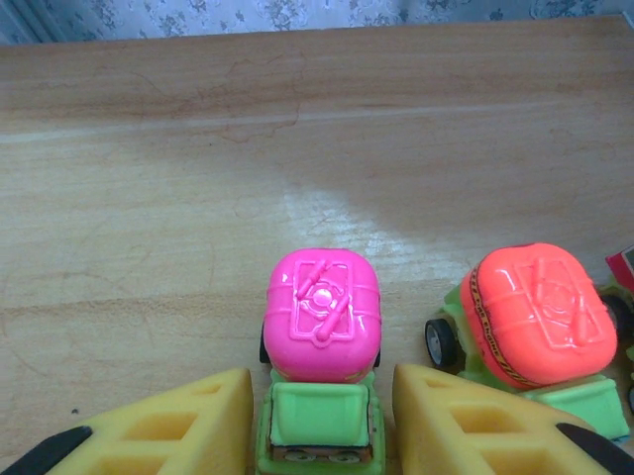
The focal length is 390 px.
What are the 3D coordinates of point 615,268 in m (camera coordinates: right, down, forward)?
(0.080, 0.008, 0.103)

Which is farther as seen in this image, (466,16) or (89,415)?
(466,16)

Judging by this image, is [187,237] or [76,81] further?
[76,81]

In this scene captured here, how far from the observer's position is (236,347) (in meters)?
0.110

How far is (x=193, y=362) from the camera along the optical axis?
108mm

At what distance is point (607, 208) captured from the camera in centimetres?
12.9

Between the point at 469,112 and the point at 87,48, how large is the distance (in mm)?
166

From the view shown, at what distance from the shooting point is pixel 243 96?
155 mm

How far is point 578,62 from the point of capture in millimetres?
161

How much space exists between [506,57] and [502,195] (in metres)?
0.072

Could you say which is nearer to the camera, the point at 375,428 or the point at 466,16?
the point at 375,428

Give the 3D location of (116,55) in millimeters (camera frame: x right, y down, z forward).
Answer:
(-88, -80, 168)

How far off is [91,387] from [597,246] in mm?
158

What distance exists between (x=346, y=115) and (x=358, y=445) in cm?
11.6

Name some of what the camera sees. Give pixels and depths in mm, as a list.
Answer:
- orange-topped truck (540, 312): 77 mm
- pink-topped truck (322, 327): 78 mm
- shelf (297, 129): 147 mm

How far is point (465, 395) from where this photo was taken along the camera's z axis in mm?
73

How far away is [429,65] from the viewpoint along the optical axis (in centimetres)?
16.2

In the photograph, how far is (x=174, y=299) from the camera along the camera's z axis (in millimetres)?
117
